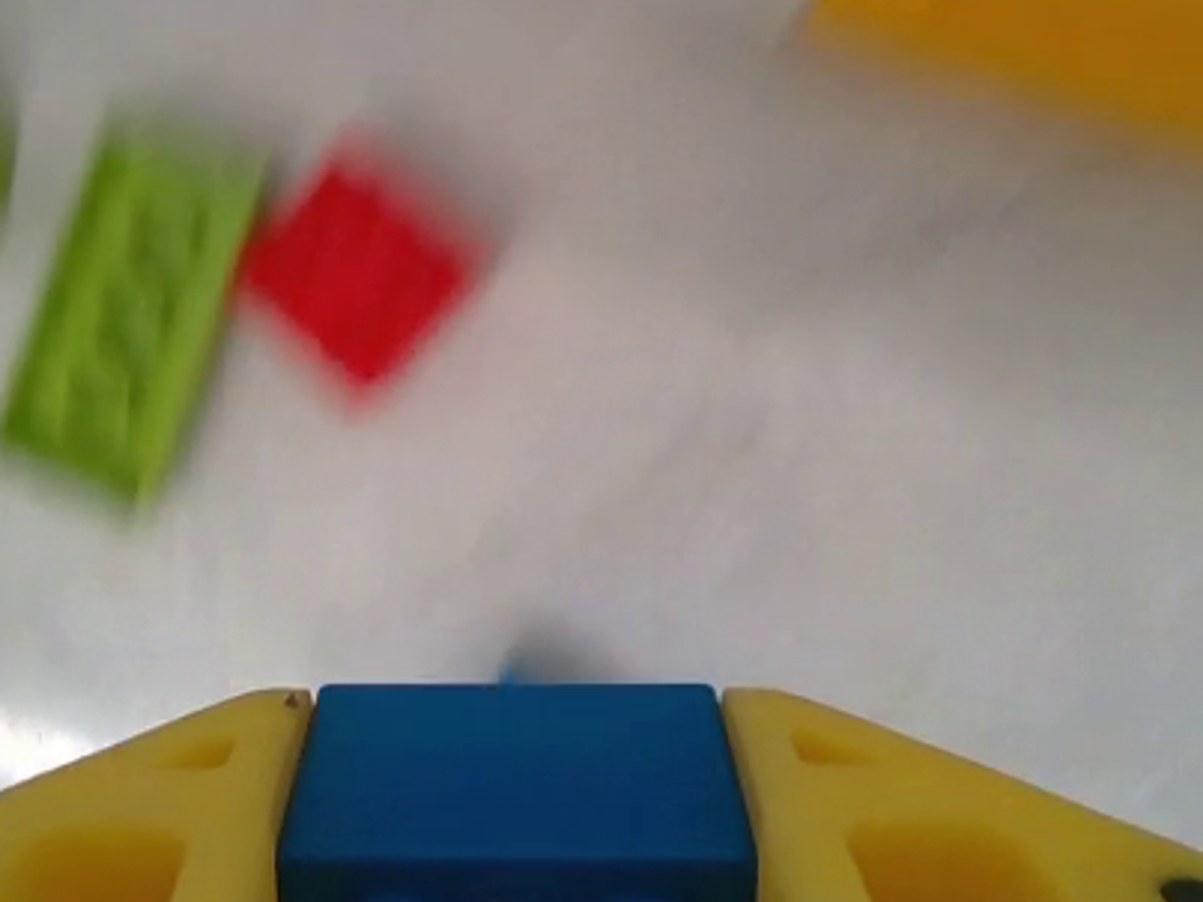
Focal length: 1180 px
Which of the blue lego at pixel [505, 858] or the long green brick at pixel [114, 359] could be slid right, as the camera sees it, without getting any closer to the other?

The blue lego.

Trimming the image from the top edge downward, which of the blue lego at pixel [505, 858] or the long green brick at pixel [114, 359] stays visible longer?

The blue lego.

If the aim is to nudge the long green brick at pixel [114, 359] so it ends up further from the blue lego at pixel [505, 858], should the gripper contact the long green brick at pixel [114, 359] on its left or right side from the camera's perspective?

Right.

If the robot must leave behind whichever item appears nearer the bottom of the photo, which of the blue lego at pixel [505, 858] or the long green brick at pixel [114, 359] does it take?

The long green brick.

